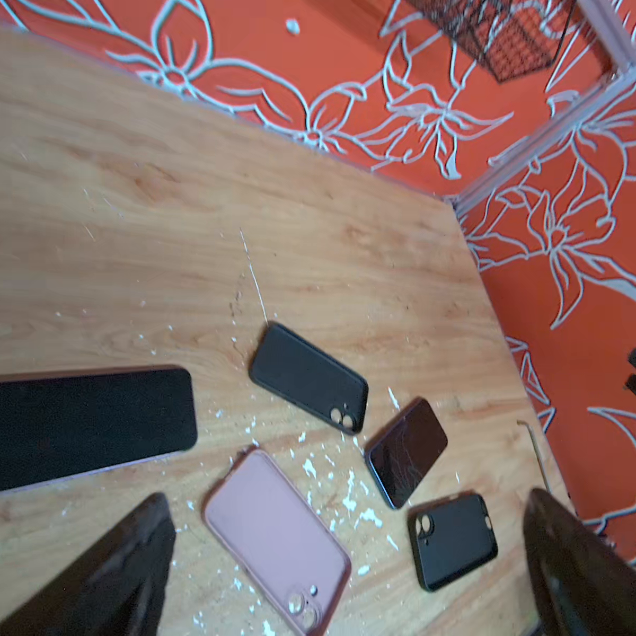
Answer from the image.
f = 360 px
[INFO] Euclidean distance to the black phone case near (x=293, y=369) from fingertips (mm): 322
